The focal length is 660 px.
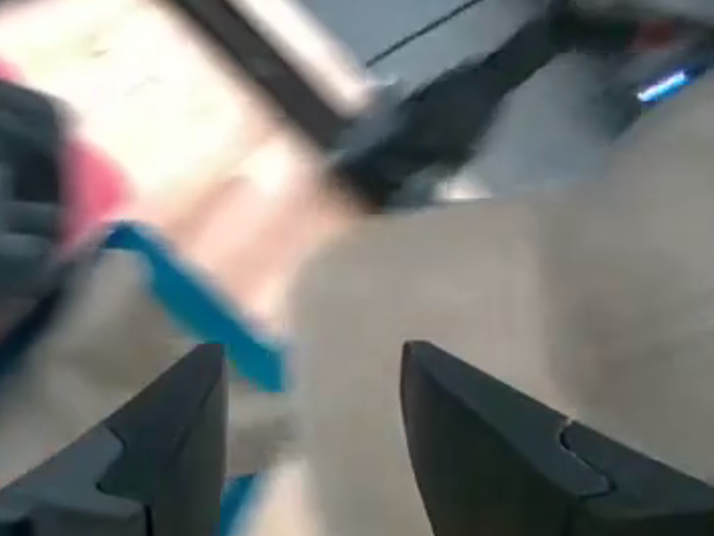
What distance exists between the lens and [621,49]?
0.23 metres

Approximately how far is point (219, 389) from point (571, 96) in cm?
428.2

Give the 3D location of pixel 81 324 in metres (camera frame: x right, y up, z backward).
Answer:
(-0.167, -0.035, -0.378)

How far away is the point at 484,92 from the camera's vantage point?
0.65 m

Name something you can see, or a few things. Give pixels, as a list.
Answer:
- tan hat [617, 276]

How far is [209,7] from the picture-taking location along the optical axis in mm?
707

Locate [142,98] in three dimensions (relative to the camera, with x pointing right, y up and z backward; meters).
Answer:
(-0.202, 0.160, -0.592)

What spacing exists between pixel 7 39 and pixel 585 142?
3707 mm

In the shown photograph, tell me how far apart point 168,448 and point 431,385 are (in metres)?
0.04

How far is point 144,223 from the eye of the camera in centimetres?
52.6

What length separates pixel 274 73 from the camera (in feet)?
2.37

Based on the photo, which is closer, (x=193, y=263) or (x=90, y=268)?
(x=90, y=268)

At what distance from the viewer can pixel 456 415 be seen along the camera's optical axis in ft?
0.28

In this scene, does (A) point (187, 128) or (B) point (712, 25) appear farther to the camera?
(A) point (187, 128)

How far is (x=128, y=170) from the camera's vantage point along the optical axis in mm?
540

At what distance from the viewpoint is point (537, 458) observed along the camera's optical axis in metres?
0.07

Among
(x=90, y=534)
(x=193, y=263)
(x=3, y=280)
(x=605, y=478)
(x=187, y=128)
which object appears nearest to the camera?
(x=90, y=534)
